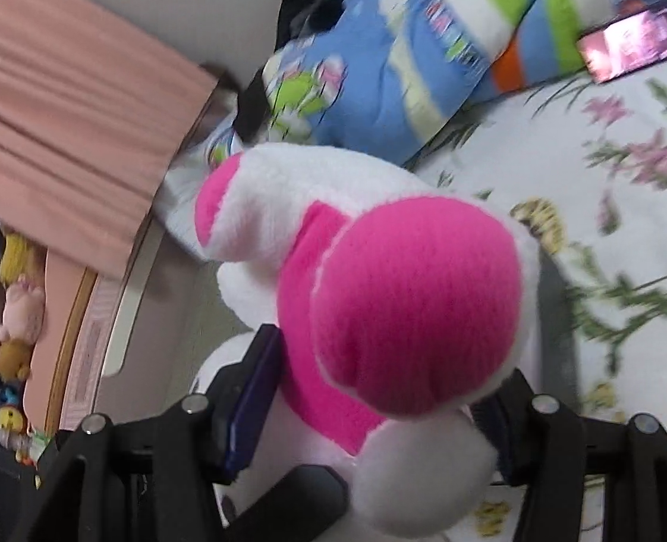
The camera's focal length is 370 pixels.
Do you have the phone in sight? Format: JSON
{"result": true}
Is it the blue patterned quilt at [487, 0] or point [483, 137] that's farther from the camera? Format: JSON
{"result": "point [483, 137]"}
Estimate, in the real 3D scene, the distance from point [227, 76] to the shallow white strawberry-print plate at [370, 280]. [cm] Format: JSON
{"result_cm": null}
